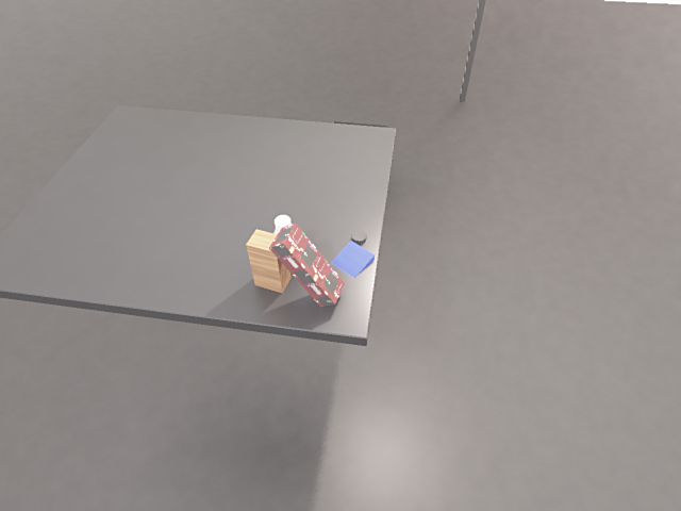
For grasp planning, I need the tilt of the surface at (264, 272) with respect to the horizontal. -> 90 deg.
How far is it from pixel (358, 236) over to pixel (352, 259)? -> 64 millimetres.
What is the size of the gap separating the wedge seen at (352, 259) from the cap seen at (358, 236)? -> 10 millimetres.
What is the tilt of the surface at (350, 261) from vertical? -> 78 deg.
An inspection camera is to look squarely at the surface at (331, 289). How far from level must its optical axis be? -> 35 deg.
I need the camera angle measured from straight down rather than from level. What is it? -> 42 deg.
